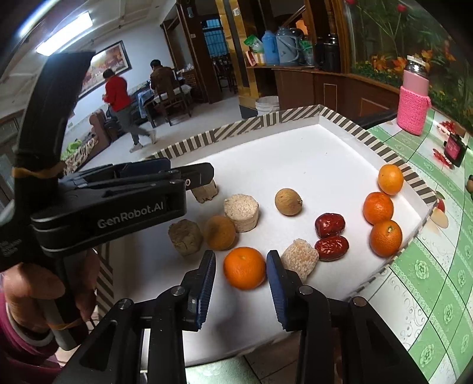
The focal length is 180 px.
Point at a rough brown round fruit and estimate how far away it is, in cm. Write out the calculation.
Pixel: (288, 201)
Edge pixels: (281, 189), (295, 214)
Size in pixels = √((295 - 281)² + (214 - 189)²) = 29 px
Real size ≈ 2.5 cm
Depth = focal length · real size / size in pixels = 180 · 2.5 / 29 = 15.5 cm
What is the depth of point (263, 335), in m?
0.105
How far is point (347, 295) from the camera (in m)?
0.109
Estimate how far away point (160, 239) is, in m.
0.171
